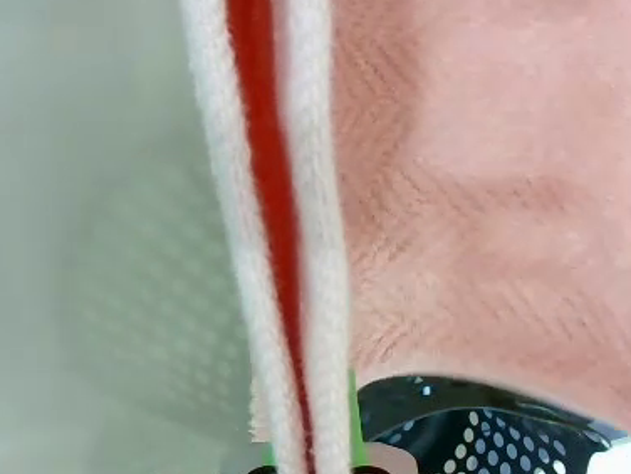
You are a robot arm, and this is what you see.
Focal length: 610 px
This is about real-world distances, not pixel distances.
The estimated distance from the spot at pixel (89,111) to the spot at pixel (217,343) is 0.228 m.
The Euclidean distance from the spot at pixel (44,426) to the spot at pixel (37,27) measures 0.353 m.
Seen from the camera, the spot at pixel (217,343) lies at a depth of 0.531 m.
The distance from the spot at pixel (4,409) to the spot at pixel (150,424) is 0.140 m.
Of the spot at pixel (37,27) and the spot at pixel (4,409), the one with the larger depth is the spot at pixel (4,409).
